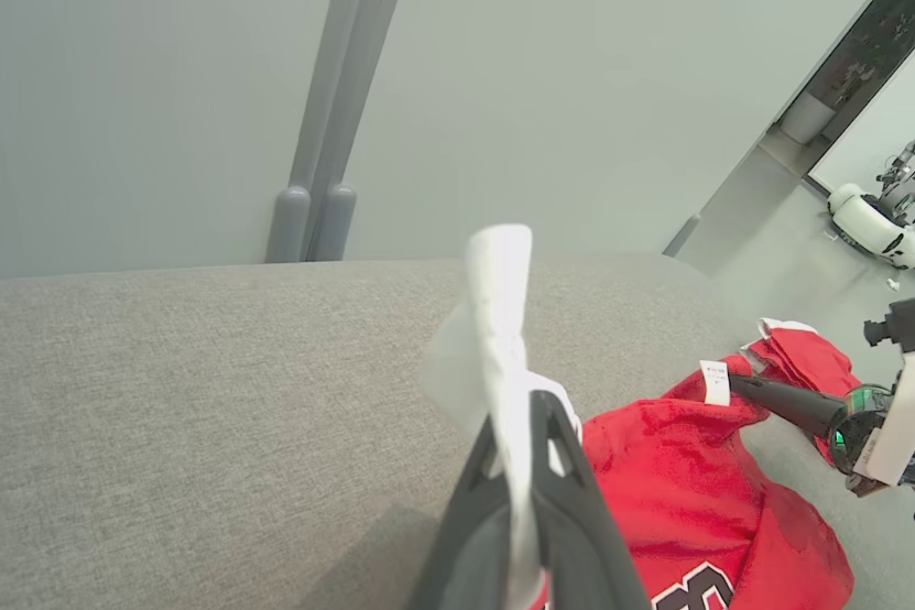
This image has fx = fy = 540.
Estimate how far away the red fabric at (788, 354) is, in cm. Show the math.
Real span ≈ 10.9 cm
Edge pixels: (752, 344), (851, 371)
Span in pixels = √((851 − 752)² + (371 − 344)²) = 103 px
Distance from the camera = focal length × real span / span in pixels = 540 × 10.9 / 103 = 57.1 cm
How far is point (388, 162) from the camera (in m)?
0.696
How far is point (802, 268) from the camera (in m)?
2.487
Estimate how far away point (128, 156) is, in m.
0.498
